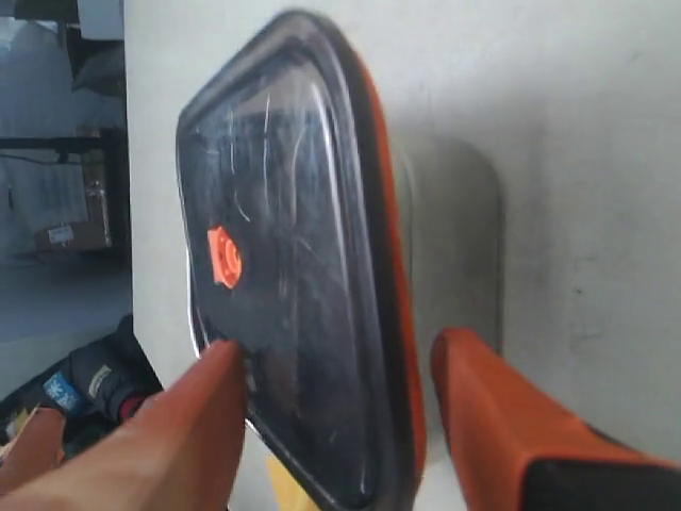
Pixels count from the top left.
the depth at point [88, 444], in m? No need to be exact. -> 1.06 m
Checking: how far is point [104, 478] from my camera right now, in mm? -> 67 mm
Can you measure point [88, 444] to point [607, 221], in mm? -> 1151 mm
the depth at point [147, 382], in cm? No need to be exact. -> 108 cm
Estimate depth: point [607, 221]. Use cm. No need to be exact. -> 16 cm
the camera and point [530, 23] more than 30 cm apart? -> No
